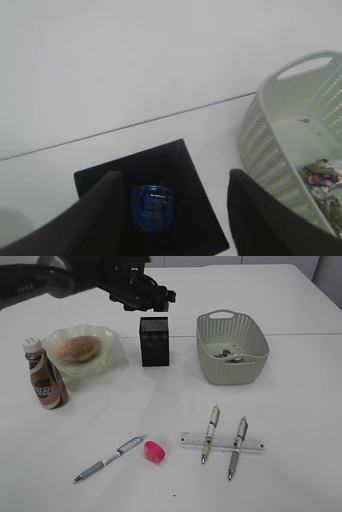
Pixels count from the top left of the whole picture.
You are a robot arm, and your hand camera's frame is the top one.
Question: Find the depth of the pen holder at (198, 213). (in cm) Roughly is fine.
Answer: ~16 cm.

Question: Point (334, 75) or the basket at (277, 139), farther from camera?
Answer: Point (334, 75).

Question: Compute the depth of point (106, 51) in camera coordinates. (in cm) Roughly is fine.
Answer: ~34 cm.

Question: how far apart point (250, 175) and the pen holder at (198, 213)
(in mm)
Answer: ~121 mm.

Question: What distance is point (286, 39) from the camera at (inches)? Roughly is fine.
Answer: ~15 in.

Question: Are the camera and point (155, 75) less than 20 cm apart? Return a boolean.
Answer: False

